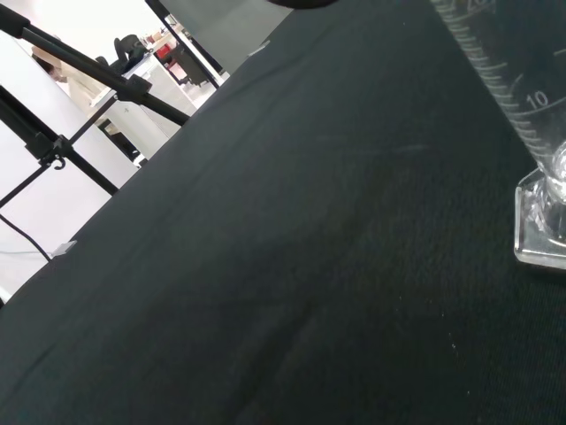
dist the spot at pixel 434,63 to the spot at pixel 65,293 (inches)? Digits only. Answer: 14.0
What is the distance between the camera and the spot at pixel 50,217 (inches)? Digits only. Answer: 97.4
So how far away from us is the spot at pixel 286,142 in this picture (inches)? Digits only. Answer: 15.7
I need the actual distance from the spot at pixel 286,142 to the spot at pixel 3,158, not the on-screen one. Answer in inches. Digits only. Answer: 89.6
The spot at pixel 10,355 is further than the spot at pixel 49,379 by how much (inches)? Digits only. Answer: 3.8
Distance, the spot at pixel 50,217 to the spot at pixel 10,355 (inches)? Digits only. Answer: 86.9
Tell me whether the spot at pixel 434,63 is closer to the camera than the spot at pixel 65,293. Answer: Yes.
